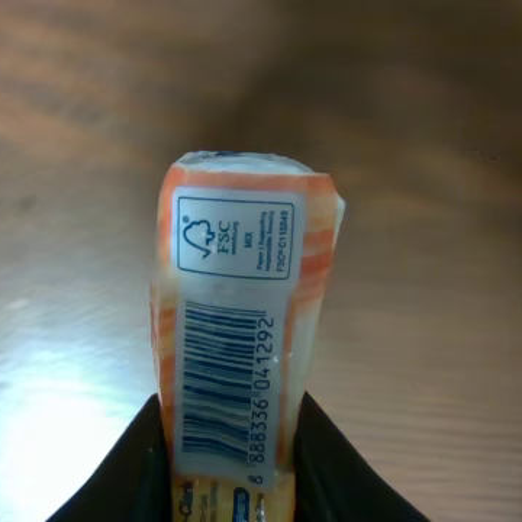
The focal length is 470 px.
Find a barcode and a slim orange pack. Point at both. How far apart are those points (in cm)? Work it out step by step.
Barcode: at (219, 326), depth ~ 6.9 cm
Slim orange pack: at (248, 209), depth ~ 6.6 cm
Gap in the image plane ~ 1.7 cm
Depth gap = 6.9 - 6.6 = 0.3 cm
Total distance = sqrt(gap in the image plane**2 + depth gap**2) = sqrt(1.7**2 + 0.3**2) = 1.7 cm
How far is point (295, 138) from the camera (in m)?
0.168
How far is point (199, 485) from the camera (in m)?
0.074
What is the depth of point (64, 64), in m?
0.157
